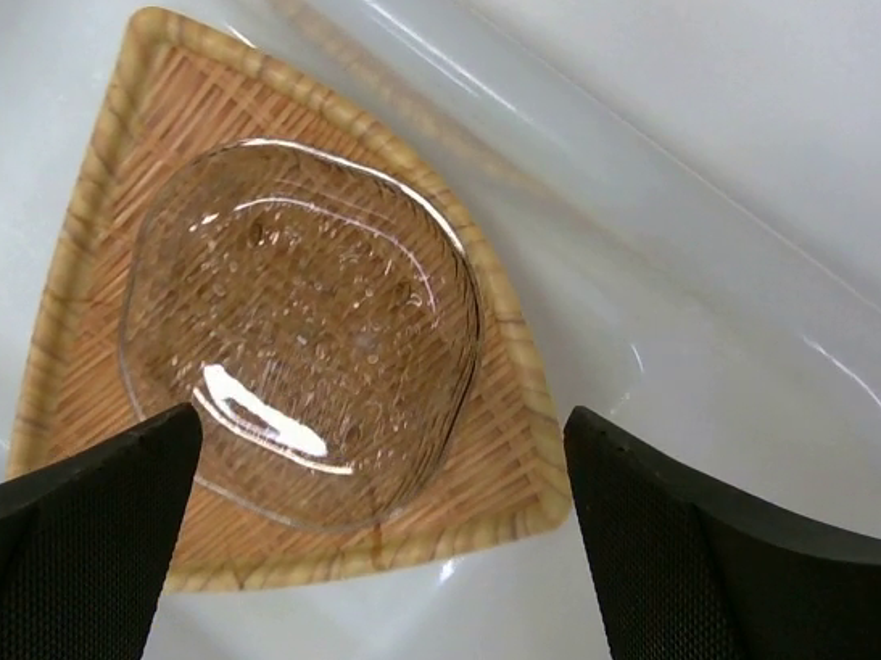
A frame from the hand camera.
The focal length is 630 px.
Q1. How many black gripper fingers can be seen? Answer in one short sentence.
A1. There are two black gripper fingers in view.

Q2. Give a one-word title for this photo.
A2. Basket

Q3. Work out how far left or right the small translucent oval dish seen at column 298, row 350 is from the claw. Report lengths in centimetres. A rough figure will do.
A3. 4 cm left

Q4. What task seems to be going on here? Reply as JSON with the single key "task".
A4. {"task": "picking up or placing a clear dish in a woven basket"}

